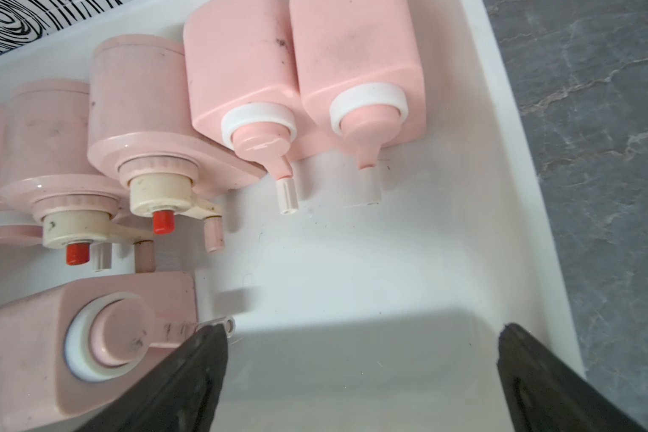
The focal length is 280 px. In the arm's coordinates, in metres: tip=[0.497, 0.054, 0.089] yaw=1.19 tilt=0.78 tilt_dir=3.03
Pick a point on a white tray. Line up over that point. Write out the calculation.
White tray: at (376, 297)
Spot straight below the gripper: (395, 308)
Offset right in the image ≈ -0.011 m
Offset up in the image ≈ 0.005 m
Image right, in the arm's axes = (cos(yaw), sin(yaw)) = (cos(1.19), sin(1.19)) = (0.372, 0.928)
Image up, in the arm's axes = (-sin(yaw), cos(yaw)) = (-0.928, 0.372)
Move = offset right × image right + offset up × image up = -0.011 × (0.372, 0.928) + 0.005 × (-0.928, 0.372) = (-0.009, -0.008) m
New position = tip + move = (0.497, 0.054) + (-0.009, -0.008) = (0.488, 0.046) m
Length of the move = √((-0.009)² + (-0.008)²) = 0.012 m
Lined up to begin with (within 0.02 m)? 0.012 < 0.02, so yes
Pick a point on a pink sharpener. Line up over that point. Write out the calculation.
Pink sharpener: at (359, 71)
Spot straight below the gripper: (395, 308)
Offset right in the image ≈ -0.001 m
Offset up in the image ≈ 0.091 m
Image right, in the arm's axes = (cos(yaw), sin(yaw)) = (cos(1.19), sin(1.19)) = (0.372, 0.928)
Image up, in the arm's axes = (-sin(yaw), cos(yaw)) = (-0.928, 0.372)
Move = offset right × image right + offset up × image up = -0.001 × (0.372, 0.928) + 0.091 × (-0.928, 0.372) = (-0.085, 0.033) m
New position = tip + move = (0.497, 0.054) + (-0.085, 0.033) = (0.412, 0.087) m
Length of the move = √((-0.085)² + 0.033²) = 0.091 m
Lined up to begin with (within 0.02 m)? 0.091 ≥ 0.02, so no
